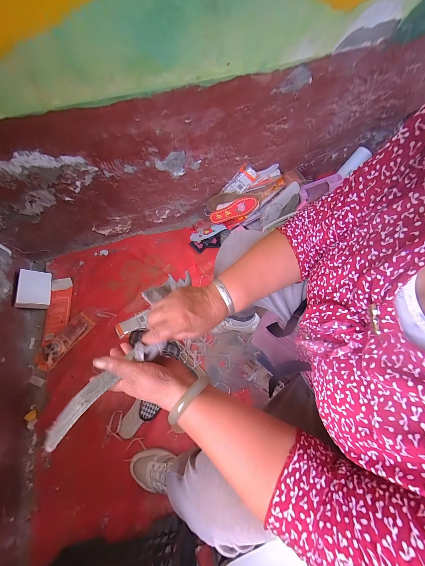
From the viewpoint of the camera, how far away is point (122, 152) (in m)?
0.729

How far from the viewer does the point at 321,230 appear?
31.1 cm

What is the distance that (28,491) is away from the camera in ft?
2.065

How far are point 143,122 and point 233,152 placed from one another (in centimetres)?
35.7

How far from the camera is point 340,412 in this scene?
230 mm

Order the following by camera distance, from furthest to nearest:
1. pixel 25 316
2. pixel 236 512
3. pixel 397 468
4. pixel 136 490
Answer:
pixel 25 316
pixel 136 490
pixel 236 512
pixel 397 468

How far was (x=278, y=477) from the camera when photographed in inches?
8.87

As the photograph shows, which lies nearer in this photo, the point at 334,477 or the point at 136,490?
the point at 334,477

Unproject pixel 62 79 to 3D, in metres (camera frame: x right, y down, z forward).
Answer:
(-0.371, -0.501, 0.531)

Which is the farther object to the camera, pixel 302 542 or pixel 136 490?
pixel 136 490

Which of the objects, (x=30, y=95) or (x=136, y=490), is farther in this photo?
(x=136, y=490)

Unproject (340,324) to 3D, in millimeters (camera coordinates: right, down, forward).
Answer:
(137, 44, 231)

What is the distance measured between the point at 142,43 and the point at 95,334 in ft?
2.918

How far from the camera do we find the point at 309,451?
0.245 metres

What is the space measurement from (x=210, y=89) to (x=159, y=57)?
0.157 m

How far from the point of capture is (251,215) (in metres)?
0.966

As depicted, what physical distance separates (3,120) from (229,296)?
0.770 m

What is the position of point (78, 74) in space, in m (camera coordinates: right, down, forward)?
(-0.333, -0.518, 0.533)

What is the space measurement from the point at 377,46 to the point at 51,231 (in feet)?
4.411

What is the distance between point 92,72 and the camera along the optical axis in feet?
1.773

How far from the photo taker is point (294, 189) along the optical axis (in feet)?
3.147

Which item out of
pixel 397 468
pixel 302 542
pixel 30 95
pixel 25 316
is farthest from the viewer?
pixel 25 316

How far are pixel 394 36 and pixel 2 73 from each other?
1.129m
